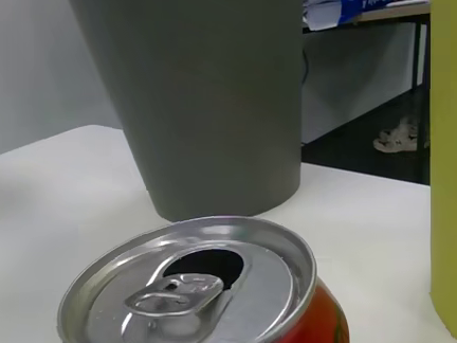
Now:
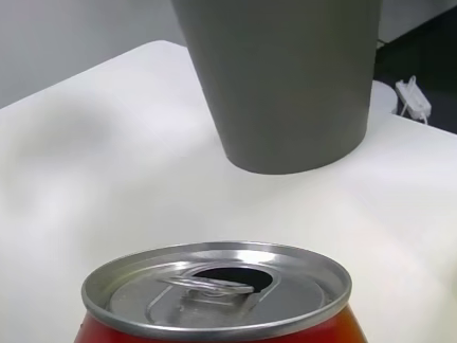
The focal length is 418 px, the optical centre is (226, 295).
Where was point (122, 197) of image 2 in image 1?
[39, 258]
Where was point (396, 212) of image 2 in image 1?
[341, 245]
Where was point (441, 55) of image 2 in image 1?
[352, 154]
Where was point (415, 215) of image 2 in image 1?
[362, 246]
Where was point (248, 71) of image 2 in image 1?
[172, 111]
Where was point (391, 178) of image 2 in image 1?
[331, 216]
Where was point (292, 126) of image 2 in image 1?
[223, 169]
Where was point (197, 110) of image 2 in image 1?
[126, 177]
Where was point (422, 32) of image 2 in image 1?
[333, 137]
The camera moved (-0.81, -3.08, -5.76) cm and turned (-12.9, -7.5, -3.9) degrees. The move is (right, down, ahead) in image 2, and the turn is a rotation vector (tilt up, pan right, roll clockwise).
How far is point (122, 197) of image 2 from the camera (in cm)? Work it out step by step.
Same point in image 1: (39, 258)
Lens distortion: small
With the camera's turn undone = (39, 258) rotated by (12.9, 7.5, 3.9) degrees = (100, 153)
Parallax in y = 153 − 197 = -44 px
Pixels from centre = 153 − 295 = -142 px
Depth = (focal length × move down − pixels from centre × move ahead) ÷ parallax = (418 × (-3.08) − (-142) × (-5.76)) ÷ (-44) = (-1287.44 − 817.92) ÷ (-44) = -2105.36 ÷ (-44) = 47.8 cm
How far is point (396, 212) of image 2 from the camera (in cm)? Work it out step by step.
Same point in image 1: (341, 245)
Lens distortion: small
With the camera's turn undone = (341, 245) rotated by (12.9, 7.5, 3.9) degrees = (418, 151)
Parallax in y = 151 − 212 = -61 px
Pixels from centre = 151 − 295 = -144 px
Depth = (focal length × move down − pixels from centre × move ahead) ÷ parallax = (418 × (-3.08) − (-144) × (-5.76)) ÷ (-61) = (-1287.44 − 829.44) ÷ (-61) = -2116.88 ÷ (-61) = 34.7 cm
